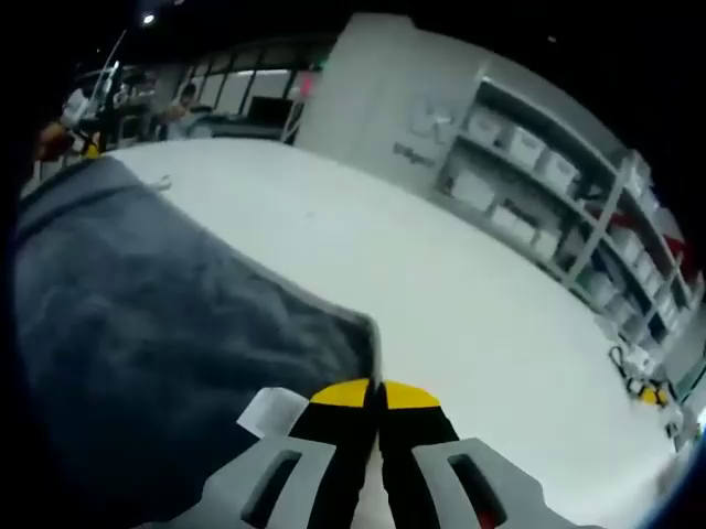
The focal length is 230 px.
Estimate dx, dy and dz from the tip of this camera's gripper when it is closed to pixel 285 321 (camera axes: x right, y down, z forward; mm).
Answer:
(-64, -26, 13)

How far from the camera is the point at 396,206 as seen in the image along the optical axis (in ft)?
1.642

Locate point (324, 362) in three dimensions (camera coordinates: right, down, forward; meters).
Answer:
(-0.024, 0.049, 0.124)

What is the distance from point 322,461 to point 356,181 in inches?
24.73

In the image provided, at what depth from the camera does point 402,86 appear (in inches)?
73.20

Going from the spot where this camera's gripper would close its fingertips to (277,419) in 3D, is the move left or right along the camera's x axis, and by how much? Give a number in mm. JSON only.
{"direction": "left", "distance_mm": 54}

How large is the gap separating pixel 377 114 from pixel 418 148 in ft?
1.922

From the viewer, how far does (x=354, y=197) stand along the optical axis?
1.442 ft

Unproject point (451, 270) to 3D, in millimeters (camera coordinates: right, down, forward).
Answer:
(115, -6, 309)

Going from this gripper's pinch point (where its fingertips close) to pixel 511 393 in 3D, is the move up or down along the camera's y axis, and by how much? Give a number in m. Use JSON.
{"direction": "down", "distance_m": 0.042}

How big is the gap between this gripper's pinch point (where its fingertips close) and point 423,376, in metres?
0.029

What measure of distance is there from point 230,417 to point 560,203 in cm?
279.3

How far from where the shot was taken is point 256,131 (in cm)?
192.0

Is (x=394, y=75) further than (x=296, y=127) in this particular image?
No

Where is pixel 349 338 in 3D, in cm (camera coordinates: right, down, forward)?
(-1.2, 4.0, 14.3)

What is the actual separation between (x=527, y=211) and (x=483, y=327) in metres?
2.423

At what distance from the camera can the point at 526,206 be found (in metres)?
1.938

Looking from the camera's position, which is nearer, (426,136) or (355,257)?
(355,257)

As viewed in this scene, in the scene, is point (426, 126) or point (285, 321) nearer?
point (285, 321)

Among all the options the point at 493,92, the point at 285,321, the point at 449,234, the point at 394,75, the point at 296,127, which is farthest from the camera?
the point at 296,127

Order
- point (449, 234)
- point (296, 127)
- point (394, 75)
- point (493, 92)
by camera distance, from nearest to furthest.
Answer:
point (449, 234) < point (493, 92) < point (394, 75) < point (296, 127)

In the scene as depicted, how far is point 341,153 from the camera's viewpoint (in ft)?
7.691

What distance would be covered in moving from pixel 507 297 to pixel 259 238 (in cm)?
34.7

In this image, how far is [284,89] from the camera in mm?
2650

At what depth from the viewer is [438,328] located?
7.41 inches

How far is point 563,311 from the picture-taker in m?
0.405

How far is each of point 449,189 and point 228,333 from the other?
212.8 centimetres
